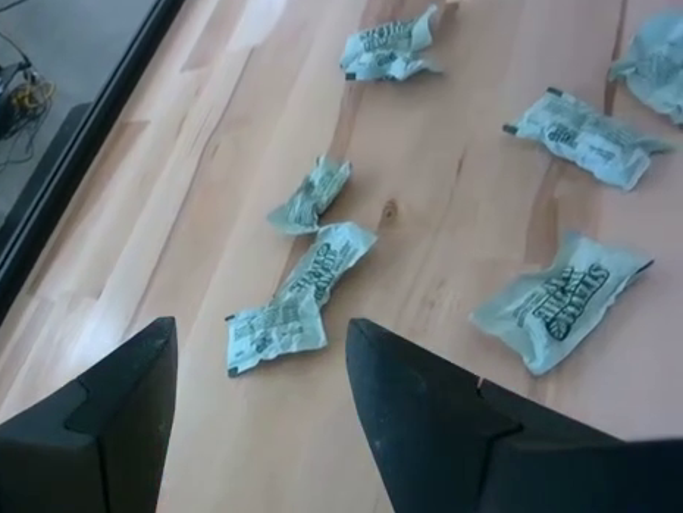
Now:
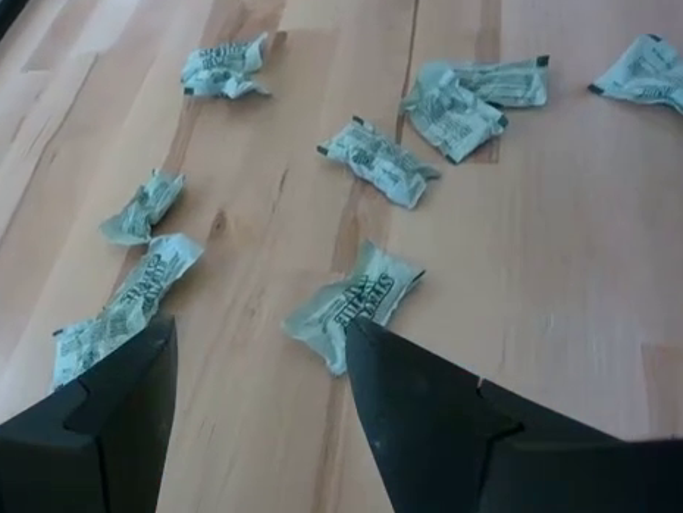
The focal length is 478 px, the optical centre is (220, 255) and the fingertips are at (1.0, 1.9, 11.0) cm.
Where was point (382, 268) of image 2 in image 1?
[593, 258]
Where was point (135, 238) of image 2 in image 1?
[302, 228]
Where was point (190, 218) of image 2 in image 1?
[358, 206]
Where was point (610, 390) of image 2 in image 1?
out of view
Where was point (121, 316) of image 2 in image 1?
[292, 304]
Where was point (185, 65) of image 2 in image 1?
[345, 50]
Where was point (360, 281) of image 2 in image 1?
[564, 272]
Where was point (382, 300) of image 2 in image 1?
[594, 294]
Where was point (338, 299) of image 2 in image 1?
[536, 291]
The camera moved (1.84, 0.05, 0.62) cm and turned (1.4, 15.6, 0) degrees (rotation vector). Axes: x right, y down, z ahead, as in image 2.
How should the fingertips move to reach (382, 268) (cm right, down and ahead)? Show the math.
In image 1: (593, 258)
Lens distortion: small, but the point shifts too little to triangulate reliably
Estimated depth: about 20.0 cm
Right of the camera = (x - centre x) * depth / focal length = (382 - 220) * 20.0 / 478 = 6.8 cm
Down from the camera = (y - centre y) * depth / focal length = (268 - 255) * 20.0 / 478 = 0.5 cm
Offset = (right, down, depth) - fingertips = (6.8, 0.5, 20.0) - (1.0, 1.9, 11.0) = (5.8, -1.4, 9.0) cm
Between the fingers? no
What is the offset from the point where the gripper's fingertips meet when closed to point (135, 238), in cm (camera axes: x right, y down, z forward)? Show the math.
In image 1: (302, 228)
Lens distortion: small
Corrected for the turn = (302, 228) rotated by (-1.4, -15.6, 0) degrees = (171, 240)
Parallax in x = 171 - 135 = 36 px
Pixels from centre = 171 - 220 = -49 px
Depth = (focal length * move right - pixels from centre * move ahead) / parallax = (478 * 1.84 - (-49) * 0.62) / 36 = (879.52 - (-30.38)) / 36 = 909.9 / 36 = 25.3 cm
Right of the camera = (x - centre x) * depth / focal length = (135 - 220) * 25.3 / 478 = -4.5 cm
Down from the camera = (y - centre y) * depth / focal length = (238 - 255) * 25.3 / 478 = -0.9 cm
Offset = (right, down, depth) - fingertips = (-4.5, -0.9, 25.3) - (1.0, 1.9, 11.0) = (-5.5, -2.8, 14.3) cm
Between the fingers? no
